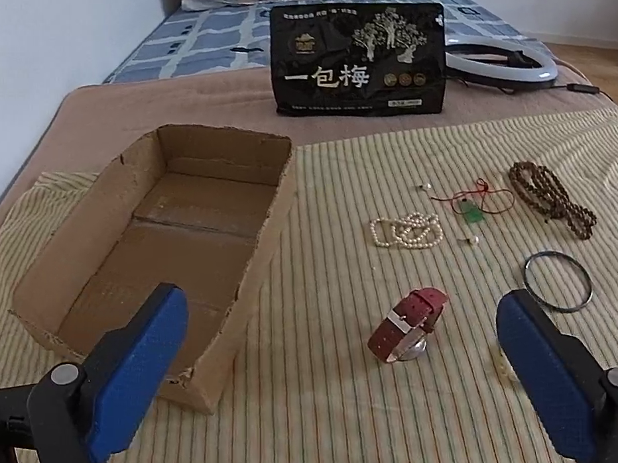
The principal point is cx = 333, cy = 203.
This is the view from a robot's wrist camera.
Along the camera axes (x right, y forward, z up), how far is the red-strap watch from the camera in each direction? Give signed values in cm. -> (4.6, 24.2, -8.9)
